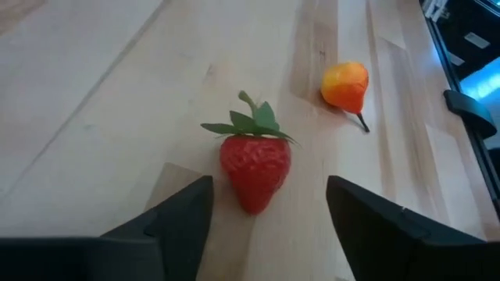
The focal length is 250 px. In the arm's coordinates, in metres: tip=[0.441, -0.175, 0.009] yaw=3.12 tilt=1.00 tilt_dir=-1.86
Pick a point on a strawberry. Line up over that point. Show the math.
Strawberry: at (256, 172)
Where the gripper would land: (275, 187)
Error right in the picture ≈ -0.012 m
Error up in the picture ≈ 0.001 m
Picture right, in the arm's axes = (cos(yaw), sin(yaw)) = (cos(3.12), sin(3.12)) = (-1.000, 0.022)
Picture up, in the arm's axes = (-sin(yaw), cos(yaw)) = (-0.022, -1.000)
Move = error right × picture right + error up × picture up = -0.012 × (-1.000, 0.022) + 0.001 × (-0.022, -1.000) = (0.012, -0.001) m
Target = tip + move = (0.441, -0.175) + (0.012, -0.001) = (0.453, -0.176) m
Length of the move = √(0.012² + (-0.001)²) = 0.012 m
Lined up to begin with (within 0.02 m)? 0.012 < 0.02, so yes
